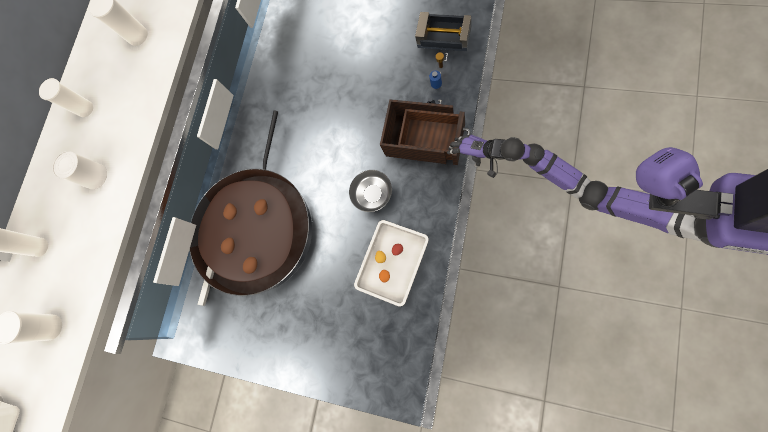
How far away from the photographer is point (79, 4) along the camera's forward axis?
10.769 feet

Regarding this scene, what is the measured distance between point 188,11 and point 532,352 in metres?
2.59

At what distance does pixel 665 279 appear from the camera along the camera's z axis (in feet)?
7.86

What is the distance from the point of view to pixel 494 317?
8.250ft

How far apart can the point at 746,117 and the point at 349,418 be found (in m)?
2.74

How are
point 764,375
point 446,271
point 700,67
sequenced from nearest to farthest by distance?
point 446,271, point 764,375, point 700,67

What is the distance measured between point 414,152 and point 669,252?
1580 mm

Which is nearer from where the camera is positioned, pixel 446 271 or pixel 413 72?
pixel 446 271

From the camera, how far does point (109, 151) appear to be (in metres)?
2.33

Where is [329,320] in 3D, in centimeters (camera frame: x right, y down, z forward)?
(-21.7, 41.7, 182.3)

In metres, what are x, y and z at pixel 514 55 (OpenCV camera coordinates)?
(0.813, -1.000, 2.849)

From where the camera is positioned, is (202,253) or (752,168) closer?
(202,253)

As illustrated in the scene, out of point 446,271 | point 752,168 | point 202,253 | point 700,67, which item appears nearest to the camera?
point 446,271

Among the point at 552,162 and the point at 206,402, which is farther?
the point at 206,402

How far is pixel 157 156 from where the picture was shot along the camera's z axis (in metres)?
2.38

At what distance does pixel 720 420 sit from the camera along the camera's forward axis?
2.21 metres

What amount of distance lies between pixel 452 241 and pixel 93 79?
6.973 ft

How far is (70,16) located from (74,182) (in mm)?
1782

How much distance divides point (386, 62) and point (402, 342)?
1208 mm

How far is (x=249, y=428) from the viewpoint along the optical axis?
8.633 ft

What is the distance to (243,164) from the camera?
2063 mm

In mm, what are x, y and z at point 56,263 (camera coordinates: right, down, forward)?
(-1605, 233, 2240)

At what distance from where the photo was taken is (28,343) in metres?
2.17
